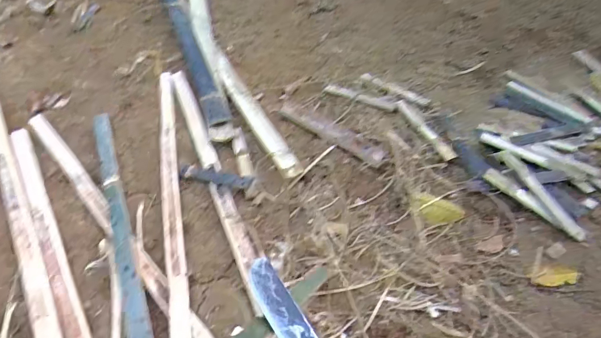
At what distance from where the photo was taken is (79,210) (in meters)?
0.797

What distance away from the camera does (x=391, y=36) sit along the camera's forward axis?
1.306m

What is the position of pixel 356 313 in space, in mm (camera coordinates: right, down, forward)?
(92, 238, 662)

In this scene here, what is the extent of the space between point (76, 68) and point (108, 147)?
1.434 ft

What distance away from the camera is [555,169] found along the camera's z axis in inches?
34.37

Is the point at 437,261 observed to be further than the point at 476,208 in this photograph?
No

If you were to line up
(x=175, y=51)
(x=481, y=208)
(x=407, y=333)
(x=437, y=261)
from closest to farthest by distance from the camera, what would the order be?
(x=407, y=333), (x=437, y=261), (x=481, y=208), (x=175, y=51)

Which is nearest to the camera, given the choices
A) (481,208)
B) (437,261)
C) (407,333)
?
(407,333)

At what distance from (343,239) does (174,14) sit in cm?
107.5

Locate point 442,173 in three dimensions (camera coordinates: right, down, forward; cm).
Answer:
(31.4, 1.1, 88.5)

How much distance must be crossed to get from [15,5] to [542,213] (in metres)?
1.797

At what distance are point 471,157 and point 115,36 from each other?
1.153 m

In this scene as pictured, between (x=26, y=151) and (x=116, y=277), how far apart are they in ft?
1.297

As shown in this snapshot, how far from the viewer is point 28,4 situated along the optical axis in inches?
57.34

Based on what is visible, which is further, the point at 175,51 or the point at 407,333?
the point at 175,51

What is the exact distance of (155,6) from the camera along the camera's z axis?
149.1 centimetres

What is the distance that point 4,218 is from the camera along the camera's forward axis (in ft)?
2.558

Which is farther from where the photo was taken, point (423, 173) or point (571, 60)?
point (571, 60)

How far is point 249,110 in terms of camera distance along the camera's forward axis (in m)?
1.019

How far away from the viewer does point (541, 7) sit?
4.928 ft

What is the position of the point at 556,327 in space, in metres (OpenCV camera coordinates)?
(0.418, 0.259, 0.655)

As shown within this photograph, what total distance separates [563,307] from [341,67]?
31.79 inches

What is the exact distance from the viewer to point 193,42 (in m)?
1.252
